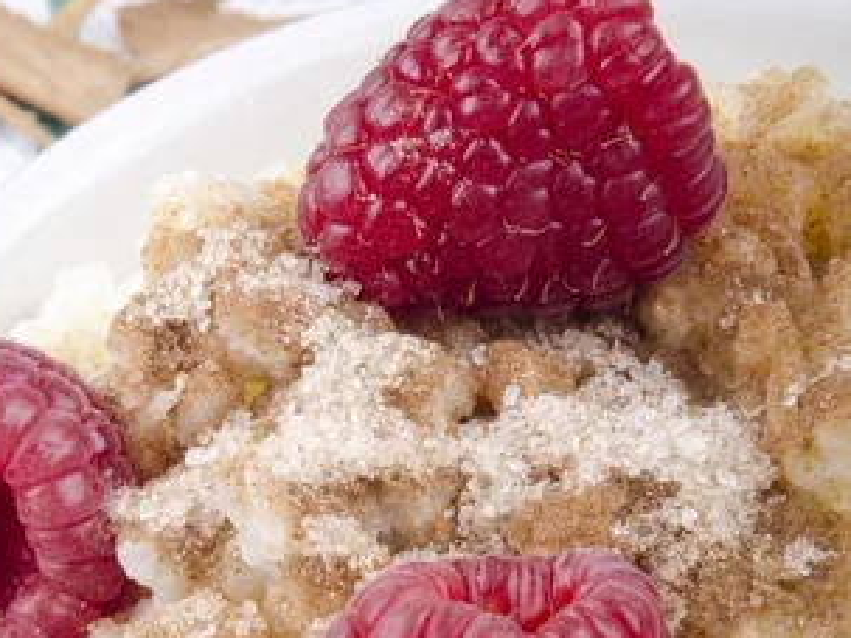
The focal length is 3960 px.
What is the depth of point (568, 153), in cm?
20.0
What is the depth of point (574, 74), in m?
0.198
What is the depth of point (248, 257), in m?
0.206
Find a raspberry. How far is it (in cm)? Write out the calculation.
Position in the image: (518, 150)
Opposite edges: (310, 240), (692, 77)
Size in pixels = sqrt((692 - 310)**2 + (240 - 77)**2) = 415 px
True size ~ 2.1 cm
Depth = focal length * true size / size in pixels = 3960 * 2.1 / 415 = 20.0 cm
